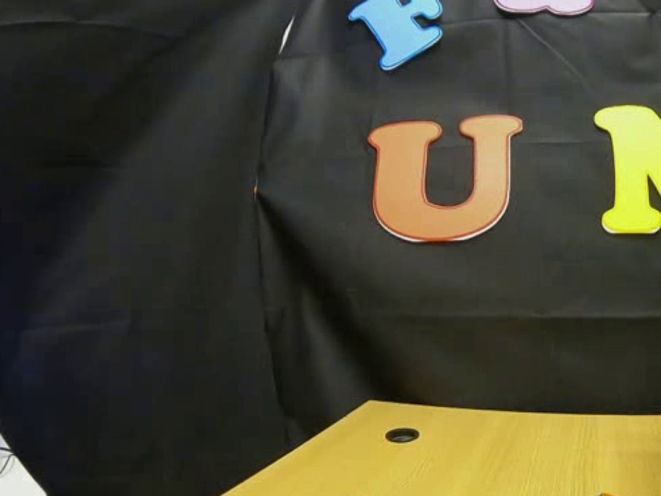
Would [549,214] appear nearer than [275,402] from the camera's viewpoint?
Yes

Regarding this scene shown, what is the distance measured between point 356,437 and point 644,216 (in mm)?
693

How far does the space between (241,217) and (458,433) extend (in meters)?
0.67

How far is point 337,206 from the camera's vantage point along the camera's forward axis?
92.1cm

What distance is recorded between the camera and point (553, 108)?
30.26 inches

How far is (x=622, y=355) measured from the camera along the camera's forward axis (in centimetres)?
61.1

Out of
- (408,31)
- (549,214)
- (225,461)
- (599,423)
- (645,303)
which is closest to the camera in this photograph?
(599,423)

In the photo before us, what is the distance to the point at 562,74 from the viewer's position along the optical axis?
77.0 centimetres

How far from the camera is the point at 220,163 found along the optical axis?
3.036ft

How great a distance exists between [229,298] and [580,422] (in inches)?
29.07

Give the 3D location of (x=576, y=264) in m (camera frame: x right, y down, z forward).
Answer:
(0.442, 0.023, 0.689)

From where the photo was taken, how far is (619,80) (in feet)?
2.33

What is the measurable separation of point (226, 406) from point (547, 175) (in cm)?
84.7

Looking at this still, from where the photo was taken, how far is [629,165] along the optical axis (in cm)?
67.9

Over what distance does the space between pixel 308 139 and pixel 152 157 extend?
1.162 feet

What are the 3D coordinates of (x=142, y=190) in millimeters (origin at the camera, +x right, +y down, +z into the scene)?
(-385, -142, 801)

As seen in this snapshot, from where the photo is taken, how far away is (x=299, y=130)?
981 mm

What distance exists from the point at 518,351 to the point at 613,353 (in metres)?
0.18

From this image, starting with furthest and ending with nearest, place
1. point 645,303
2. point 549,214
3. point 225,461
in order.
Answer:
point 225,461, point 549,214, point 645,303

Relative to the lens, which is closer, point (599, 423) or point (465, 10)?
point (599, 423)

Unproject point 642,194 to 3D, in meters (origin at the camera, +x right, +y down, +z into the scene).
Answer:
(0.570, -0.145, 0.658)

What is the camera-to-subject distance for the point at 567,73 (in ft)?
2.51

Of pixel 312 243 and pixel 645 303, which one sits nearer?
pixel 645 303
